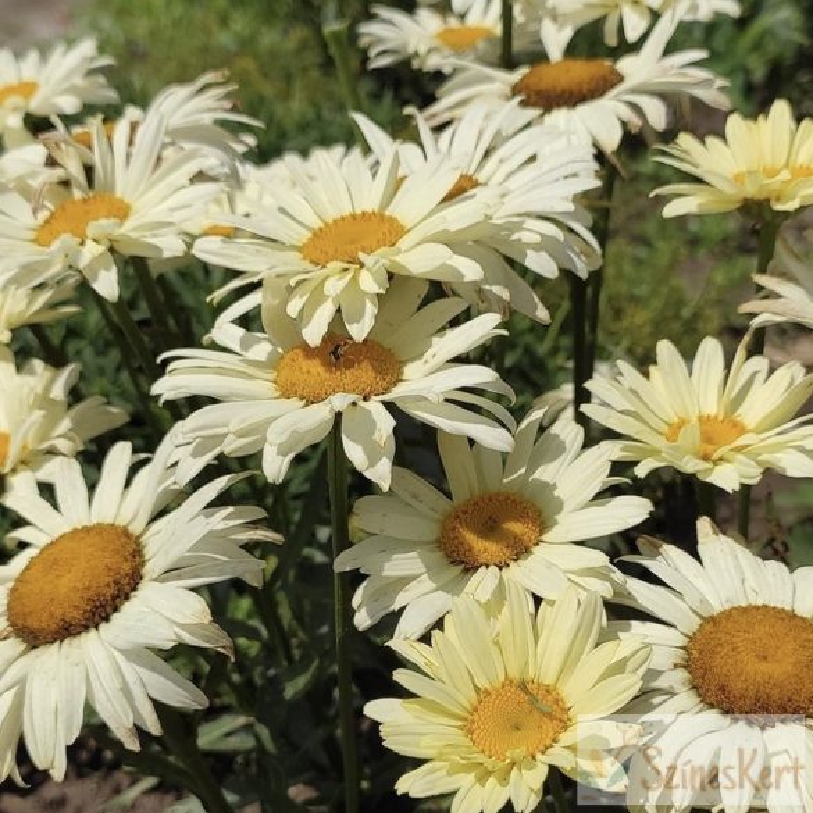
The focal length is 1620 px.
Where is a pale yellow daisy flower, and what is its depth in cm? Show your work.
Pixel: (488, 527)
Edges: (338, 569), (644, 499)
Span in pixels = √((644 − 338)² + (569 − 499)²) = 314 px
Real span ≈ 7.0 cm
Distance from the camera = focal length × real span ÷ span in pixels = 1620 × 7.0 ÷ 314 = 36.1 cm
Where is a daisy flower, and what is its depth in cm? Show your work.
Pixel: (334, 384)
Edges: (153, 392), (492, 370)
Span in pixels = √((492 − 153)² + (392 − 370)²) = 340 px
Real span ≈ 7.4 cm
Distance from the camera = focal length × real span ÷ span in pixels = 1620 × 7.4 ÷ 340 = 35.3 cm
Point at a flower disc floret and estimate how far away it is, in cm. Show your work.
Pixel: (75, 582)
Edges: (13, 630), (136, 538)
Span in pixels = √((136 − 13)² + (630 − 538)²) = 154 px
Real span ≈ 3.4 cm
Distance from the camera = focal length × real span ÷ span in pixels = 1620 × 3.4 ÷ 154 = 35.8 cm
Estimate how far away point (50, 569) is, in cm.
36.3
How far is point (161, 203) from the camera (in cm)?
42.2
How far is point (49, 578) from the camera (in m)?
0.36
